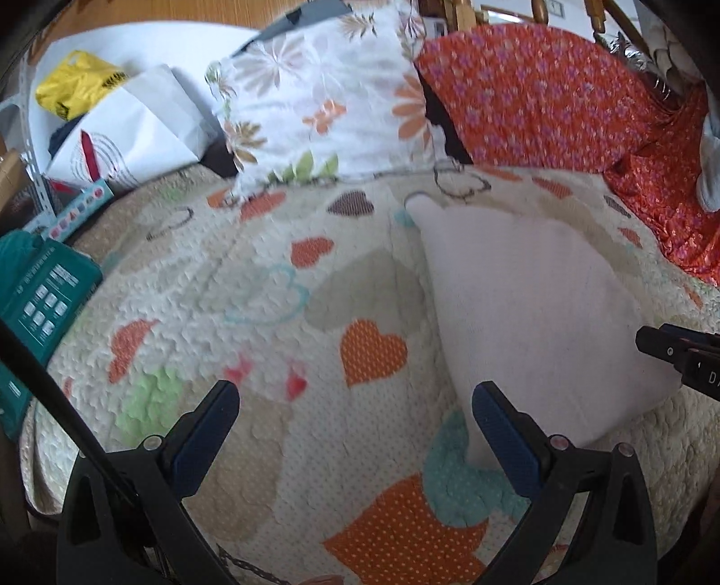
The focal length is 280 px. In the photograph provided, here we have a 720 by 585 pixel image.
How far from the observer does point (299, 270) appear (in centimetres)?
30.9

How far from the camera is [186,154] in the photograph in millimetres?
521

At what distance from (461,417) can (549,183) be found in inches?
19.96

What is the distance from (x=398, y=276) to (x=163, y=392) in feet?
0.83

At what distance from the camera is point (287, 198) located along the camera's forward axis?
43.9 cm

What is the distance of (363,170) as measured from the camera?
0.46 m

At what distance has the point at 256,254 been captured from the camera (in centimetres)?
34.1

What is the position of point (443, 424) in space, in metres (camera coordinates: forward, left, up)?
(0.165, -0.058, -0.082)

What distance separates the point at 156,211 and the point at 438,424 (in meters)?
0.68

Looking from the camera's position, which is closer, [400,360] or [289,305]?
[400,360]

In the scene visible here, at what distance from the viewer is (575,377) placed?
135 millimetres

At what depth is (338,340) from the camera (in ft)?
0.75

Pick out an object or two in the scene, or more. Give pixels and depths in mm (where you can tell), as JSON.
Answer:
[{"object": "teal box", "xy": [41, 297]}, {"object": "floral white cushion", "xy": [324, 99], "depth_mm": 404}, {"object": "orange flowered cushion", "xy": [540, 90]}, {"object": "white paper bag", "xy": [131, 131]}]

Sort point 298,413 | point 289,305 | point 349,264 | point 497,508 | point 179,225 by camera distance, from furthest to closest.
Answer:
point 179,225, point 349,264, point 289,305, point 298,413, point 497,508

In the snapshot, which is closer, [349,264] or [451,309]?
[451,309]

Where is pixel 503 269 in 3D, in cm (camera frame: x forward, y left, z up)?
(19.8, -11.7, 2.5)

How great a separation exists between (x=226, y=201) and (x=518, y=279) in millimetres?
482

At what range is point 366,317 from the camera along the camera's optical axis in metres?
0.24
